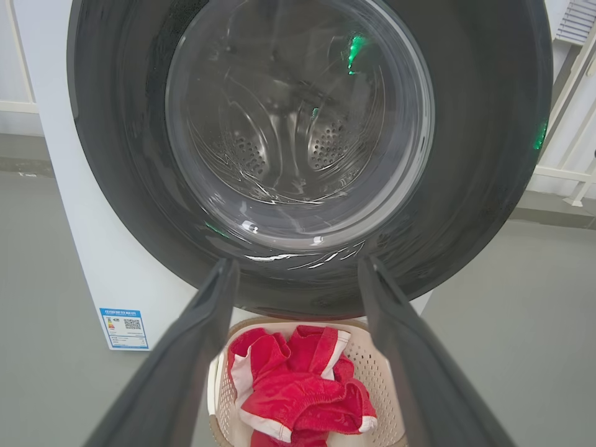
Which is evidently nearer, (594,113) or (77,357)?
(77,357)

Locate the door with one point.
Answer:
(490,156)

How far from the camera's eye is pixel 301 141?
434 mm

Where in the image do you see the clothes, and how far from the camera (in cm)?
(298, 391), 45.7 cm

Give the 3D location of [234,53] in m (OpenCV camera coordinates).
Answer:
(-0.075, -0.201, 0.366)

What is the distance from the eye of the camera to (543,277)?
42.32 inches

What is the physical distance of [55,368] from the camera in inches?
21.81

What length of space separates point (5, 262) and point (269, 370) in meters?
0.78

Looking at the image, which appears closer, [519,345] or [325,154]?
[325,154]

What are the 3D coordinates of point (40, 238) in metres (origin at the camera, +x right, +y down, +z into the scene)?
(-0.758, 0.043, 0.873)

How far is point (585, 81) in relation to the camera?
55.13 inches

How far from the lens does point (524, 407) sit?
0.61 m

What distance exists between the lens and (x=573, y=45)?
1.29 m

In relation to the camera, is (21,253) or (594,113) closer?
(21,253)

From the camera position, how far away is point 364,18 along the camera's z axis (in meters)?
0.34

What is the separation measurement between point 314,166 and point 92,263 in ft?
1.25

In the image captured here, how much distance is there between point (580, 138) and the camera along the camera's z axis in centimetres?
147.3

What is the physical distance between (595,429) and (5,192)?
185.8 cm

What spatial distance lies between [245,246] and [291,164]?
138 mm
